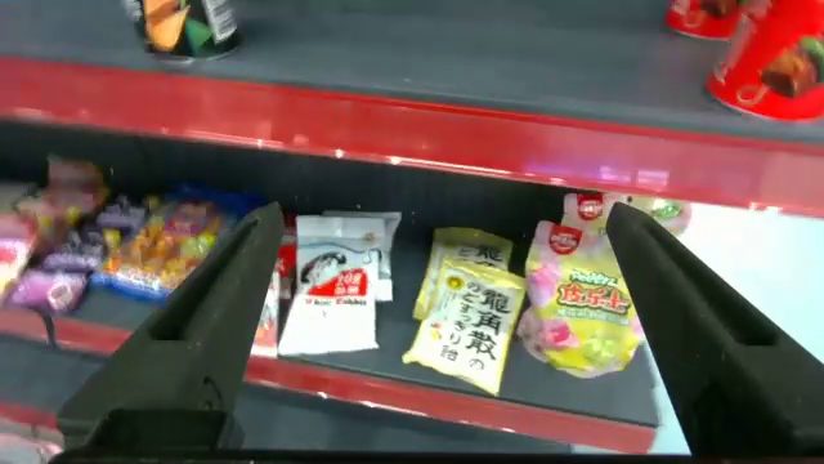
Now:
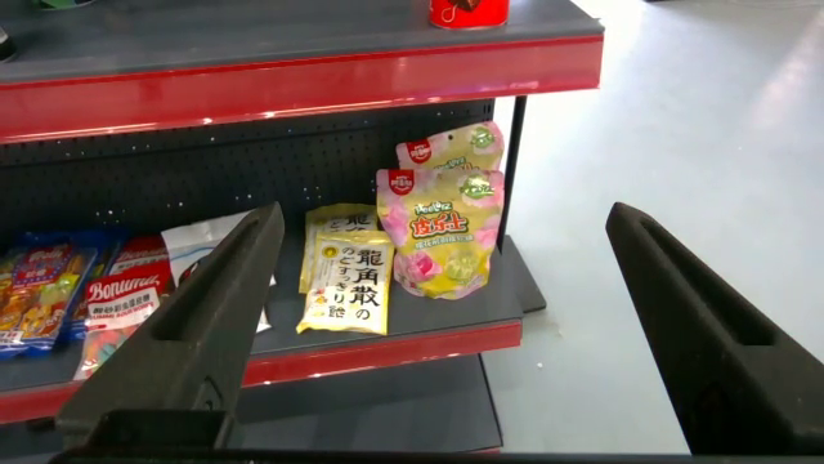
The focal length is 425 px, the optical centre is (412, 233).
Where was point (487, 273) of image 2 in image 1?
[627, 361]
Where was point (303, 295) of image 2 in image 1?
[417, 322]
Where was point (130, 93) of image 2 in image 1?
[345, 117]
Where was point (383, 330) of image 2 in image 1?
[494, 389]
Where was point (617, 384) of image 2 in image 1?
out of view
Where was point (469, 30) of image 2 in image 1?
[775, 121]
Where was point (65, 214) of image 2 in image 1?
[216, 173]
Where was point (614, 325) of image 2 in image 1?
hidden
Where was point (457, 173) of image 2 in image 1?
hidden
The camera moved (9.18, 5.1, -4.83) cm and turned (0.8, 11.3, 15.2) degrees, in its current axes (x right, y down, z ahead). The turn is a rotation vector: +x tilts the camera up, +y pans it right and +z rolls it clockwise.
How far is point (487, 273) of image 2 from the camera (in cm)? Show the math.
In image 1: (627, 361)
Lens distortion: small
Without the rotation = (627, 361) rotated by (-0.8, -11.3, -15.2) degrees = (555, 311)
Shift in x = 555 − 487 = 68 px
Pixels from centre = 555 − 412 = 143 px
Depth = (focal length × move right − pixels from centre × move ahead) / shift = (425 × 9.18 − 143 × (-4.83)) / 68 = (3901.5 − (-690.69)) / 68 = 4592.19 / 68 = 67.5 cm
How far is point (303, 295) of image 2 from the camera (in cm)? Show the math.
In image 1: (417, 322)
Lens distortion: small
Without the rotation = (417, 322) rotated by (-0.8, -11.3, -15.2) degrees = (358, 336)
Shift in x = 358 − 303 = 55 px
Pixels from centre = 358 − 412 = -54 px
Depth = (focal length × move right − pixels from centre × move ahead) / shift = (425 × 9.18 − (-54) × (-4.83)) / 55 = (3901.5 − 260.82) / 55 = 3640.68 / 55 = 66.2 cm
